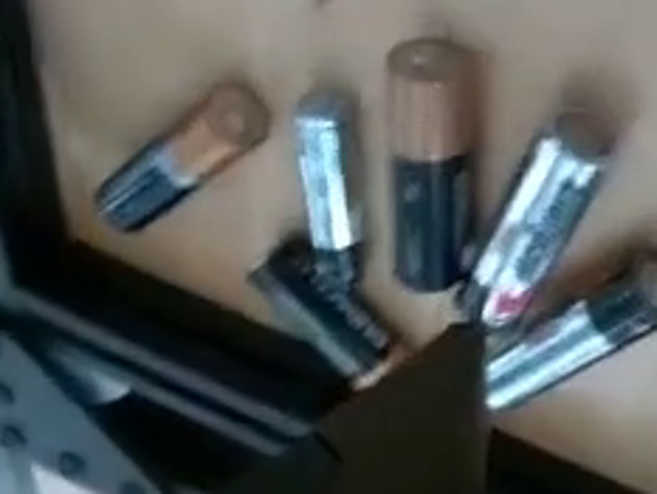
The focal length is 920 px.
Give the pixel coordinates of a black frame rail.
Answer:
(190, 368)

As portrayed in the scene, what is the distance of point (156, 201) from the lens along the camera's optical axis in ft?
0.657

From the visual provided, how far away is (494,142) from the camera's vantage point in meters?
0.161

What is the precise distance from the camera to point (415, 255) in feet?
0.558

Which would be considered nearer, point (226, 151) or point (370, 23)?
point (370, 23)

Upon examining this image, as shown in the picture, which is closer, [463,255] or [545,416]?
[463,255]

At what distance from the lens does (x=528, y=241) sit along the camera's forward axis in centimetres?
15.4

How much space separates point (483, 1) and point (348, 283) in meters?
0.070

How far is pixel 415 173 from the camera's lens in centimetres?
15.9

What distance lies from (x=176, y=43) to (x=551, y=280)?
86 millimetres

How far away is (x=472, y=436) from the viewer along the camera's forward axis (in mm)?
79

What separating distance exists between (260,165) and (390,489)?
132 millimetres

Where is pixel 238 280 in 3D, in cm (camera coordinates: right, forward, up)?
(-2.0, 22.4, -0.8)

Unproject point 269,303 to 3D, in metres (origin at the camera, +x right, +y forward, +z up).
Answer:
(-0.013, 0.223, -0.013)

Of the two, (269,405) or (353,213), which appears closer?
(353,213)

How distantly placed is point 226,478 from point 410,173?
0.410ft

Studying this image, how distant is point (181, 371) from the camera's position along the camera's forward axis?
227mm

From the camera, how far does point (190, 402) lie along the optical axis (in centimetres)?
23.1
